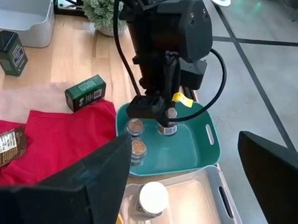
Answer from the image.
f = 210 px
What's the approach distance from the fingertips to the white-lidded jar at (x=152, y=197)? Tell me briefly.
Estimated 155 mm.
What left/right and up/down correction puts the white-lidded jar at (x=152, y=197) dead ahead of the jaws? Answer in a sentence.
The offset is 27 mm to the left and 185 mm down.
